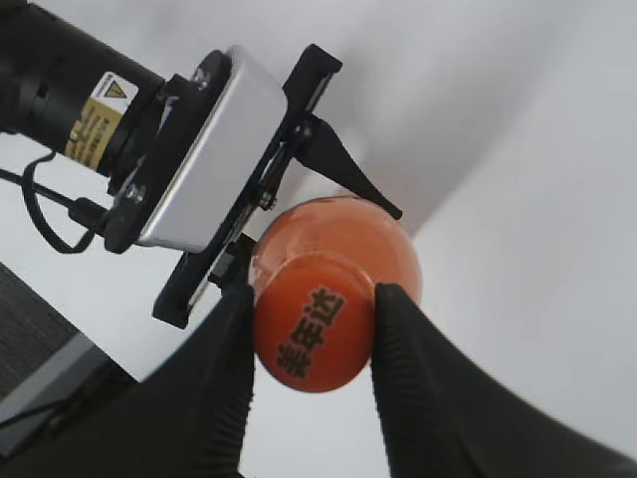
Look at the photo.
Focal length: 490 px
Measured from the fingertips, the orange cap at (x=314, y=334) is 1.1 cm away.
